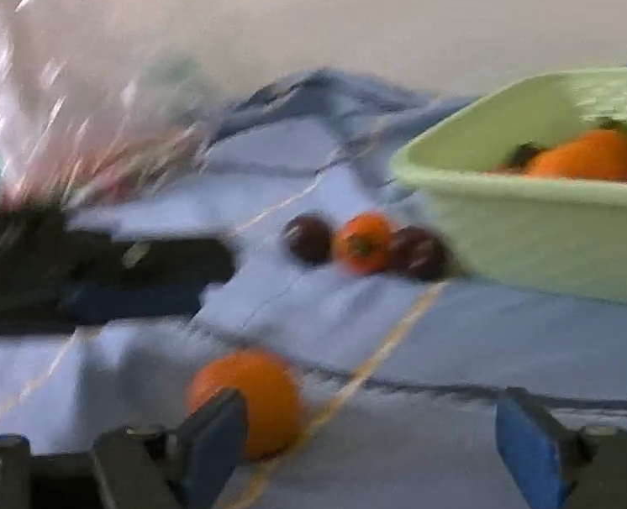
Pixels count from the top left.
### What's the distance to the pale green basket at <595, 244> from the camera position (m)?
~0.203 meters

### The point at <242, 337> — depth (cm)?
~27.4 centimeters

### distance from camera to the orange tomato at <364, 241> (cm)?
~28.4 centimeters

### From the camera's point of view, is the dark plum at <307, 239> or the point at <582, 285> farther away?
the dark plum at <307, 239>

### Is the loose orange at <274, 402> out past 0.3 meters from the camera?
no

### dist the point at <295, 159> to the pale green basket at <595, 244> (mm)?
~299 millimeters

